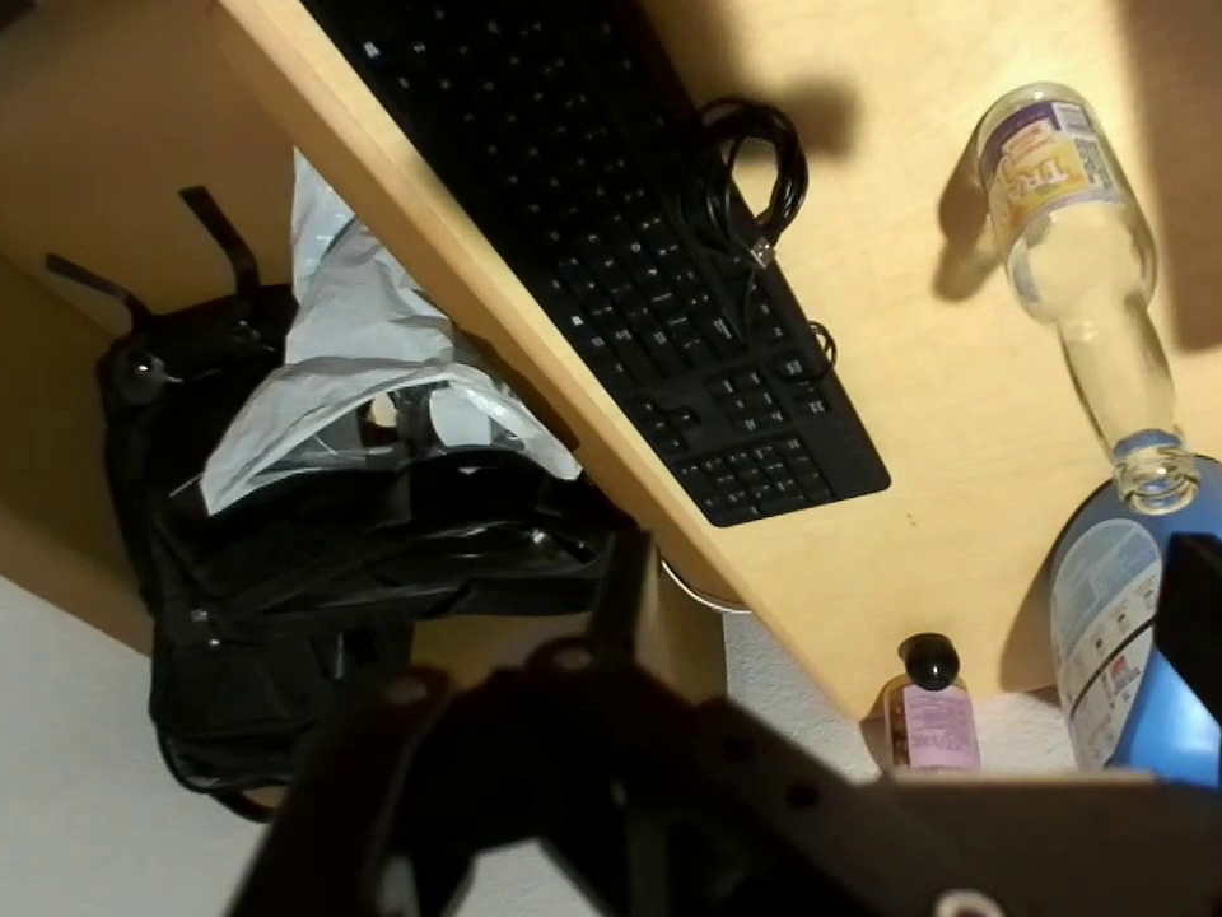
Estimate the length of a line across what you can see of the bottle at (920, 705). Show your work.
Real size ≈ 7.8 cm
Edges: (883, 711), (969, 698)
Apparent size = √((969 - 883)² + (711 - 698)²) = 87 px
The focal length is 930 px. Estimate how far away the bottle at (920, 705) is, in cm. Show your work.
Depth = focal length · real size / apparent size = 930 · 7.8 / 87 = 83.4 cm
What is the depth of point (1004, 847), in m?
0.086
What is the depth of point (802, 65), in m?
0.461
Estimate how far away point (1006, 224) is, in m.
0.416
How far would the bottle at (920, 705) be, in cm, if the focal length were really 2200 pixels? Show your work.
Depth = focal length · real size / apparent size = 2200 · 7.8 / 87 = 197.2 cm
